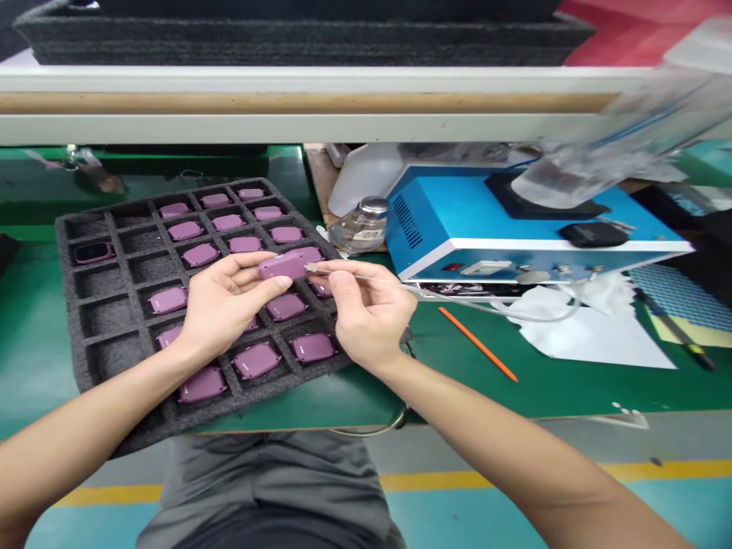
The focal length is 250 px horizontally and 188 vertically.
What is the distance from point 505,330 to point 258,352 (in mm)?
342

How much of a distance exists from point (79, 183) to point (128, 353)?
149.6 centimetres

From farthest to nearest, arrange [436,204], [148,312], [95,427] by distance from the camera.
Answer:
[436,204] > [148,312] > [95,427]

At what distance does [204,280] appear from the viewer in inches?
7.20

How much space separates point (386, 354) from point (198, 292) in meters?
0.184

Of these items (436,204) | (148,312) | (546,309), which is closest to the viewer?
(148,312)

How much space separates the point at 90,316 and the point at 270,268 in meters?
0.255

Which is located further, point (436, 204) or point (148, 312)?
point (436, 204)

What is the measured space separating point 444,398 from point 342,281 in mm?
168

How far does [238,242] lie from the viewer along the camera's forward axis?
1.085 ft

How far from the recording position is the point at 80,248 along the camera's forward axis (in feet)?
0.764

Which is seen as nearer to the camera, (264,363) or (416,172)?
(264,363)

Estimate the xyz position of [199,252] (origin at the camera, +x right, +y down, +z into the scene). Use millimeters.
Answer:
(-228, -44, 298)

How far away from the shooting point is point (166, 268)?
27.8 centimetres

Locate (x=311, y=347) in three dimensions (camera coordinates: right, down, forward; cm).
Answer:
(-5.9, 11.0, 28.0)

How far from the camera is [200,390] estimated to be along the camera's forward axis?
0.207m

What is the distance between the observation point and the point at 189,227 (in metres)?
0.317

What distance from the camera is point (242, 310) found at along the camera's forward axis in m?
0.185

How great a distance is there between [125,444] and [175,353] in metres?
0.136

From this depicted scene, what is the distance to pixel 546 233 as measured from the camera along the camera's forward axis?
1.170 feet

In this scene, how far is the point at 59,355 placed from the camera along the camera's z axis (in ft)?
0.605

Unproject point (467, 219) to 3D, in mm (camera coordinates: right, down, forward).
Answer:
(101, -80, 340)
